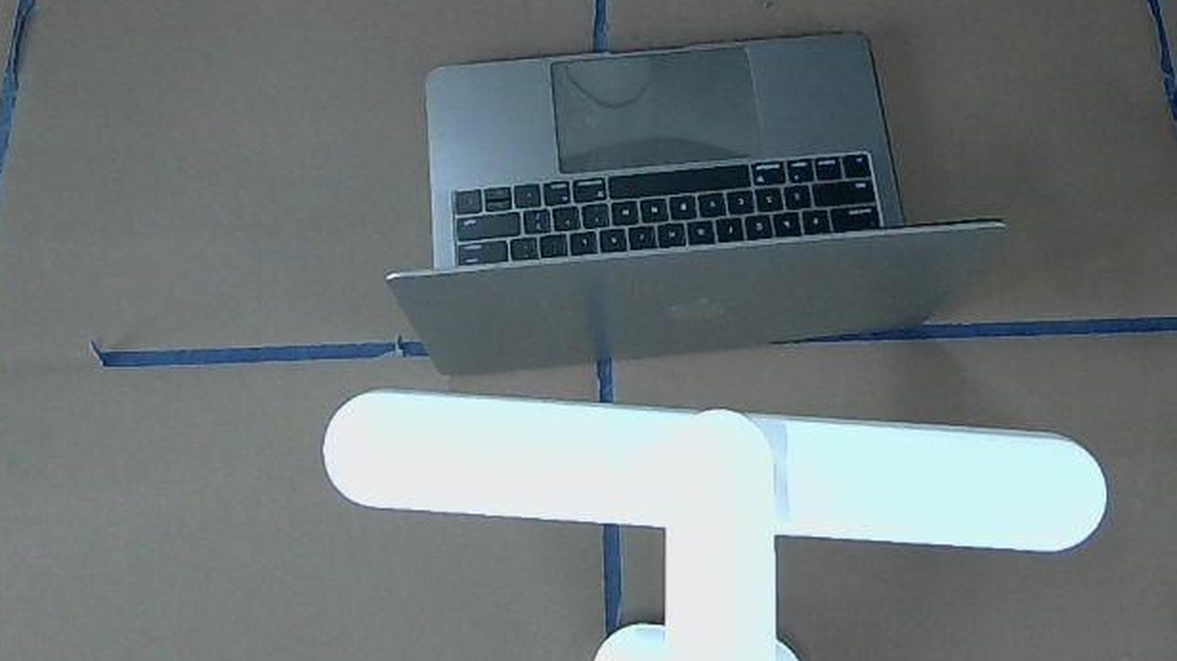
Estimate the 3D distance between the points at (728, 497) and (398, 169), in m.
0.48
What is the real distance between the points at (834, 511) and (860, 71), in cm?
49.6
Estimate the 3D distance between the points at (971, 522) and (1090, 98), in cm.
52.5
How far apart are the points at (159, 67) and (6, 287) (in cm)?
17.3
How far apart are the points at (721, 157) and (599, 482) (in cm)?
43.5
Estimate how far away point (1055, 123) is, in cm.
91.6
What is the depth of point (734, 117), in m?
0.89
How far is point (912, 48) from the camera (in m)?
0.93
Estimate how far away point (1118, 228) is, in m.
0.88
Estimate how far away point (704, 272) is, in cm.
65.1
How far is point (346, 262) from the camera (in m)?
0.85
